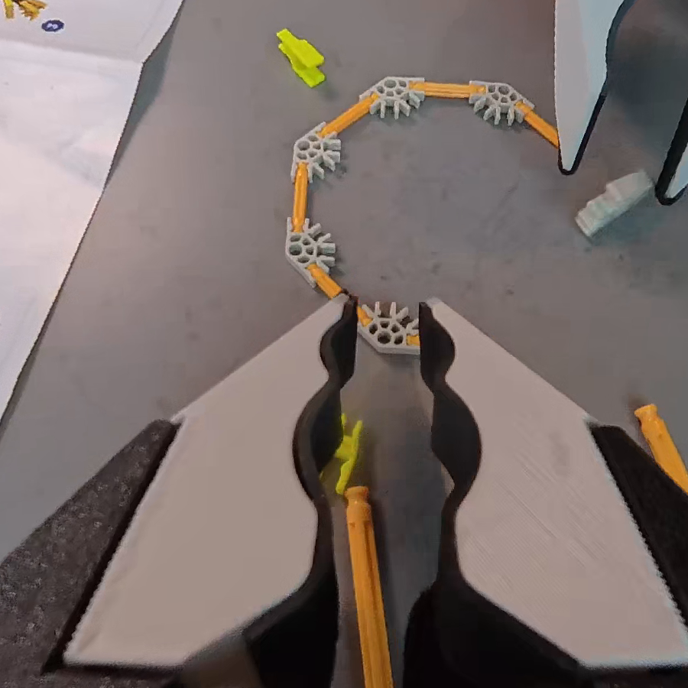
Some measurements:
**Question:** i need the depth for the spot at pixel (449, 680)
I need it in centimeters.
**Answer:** 14.0 cm

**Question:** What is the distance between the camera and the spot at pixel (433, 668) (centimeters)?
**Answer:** 14.1 cm

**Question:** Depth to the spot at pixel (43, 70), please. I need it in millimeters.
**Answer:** 213 mm

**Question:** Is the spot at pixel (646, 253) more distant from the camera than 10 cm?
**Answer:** Yes

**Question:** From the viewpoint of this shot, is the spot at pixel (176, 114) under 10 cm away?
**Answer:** No

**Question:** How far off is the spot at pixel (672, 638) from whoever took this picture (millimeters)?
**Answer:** 62 mm

